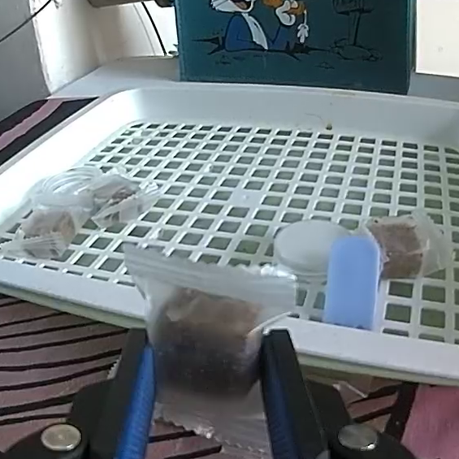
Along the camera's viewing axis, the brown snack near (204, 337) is 11 centimetres out.
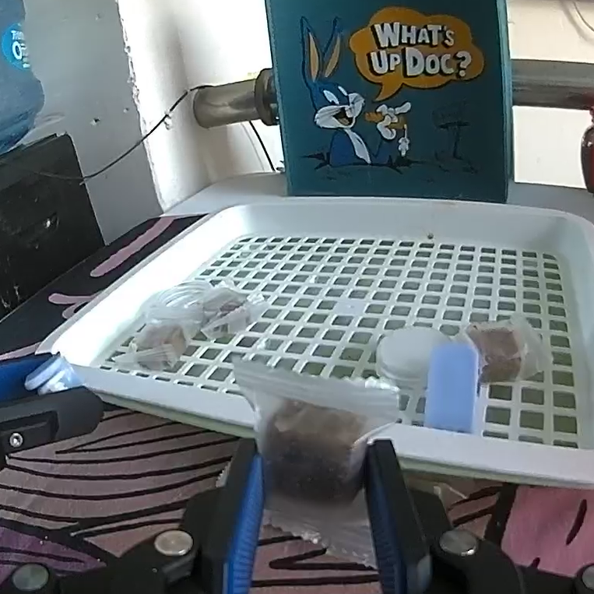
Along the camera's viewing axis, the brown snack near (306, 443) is 11 centimetres out.
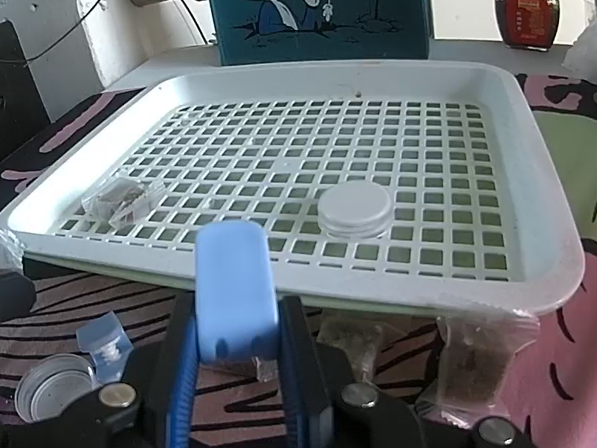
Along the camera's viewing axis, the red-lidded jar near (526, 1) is 41 centimetres out.
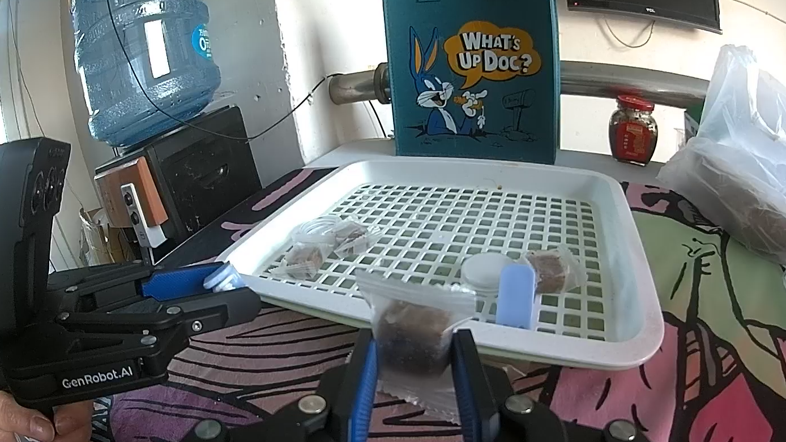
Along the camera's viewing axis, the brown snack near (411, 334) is 11 centimetres out.
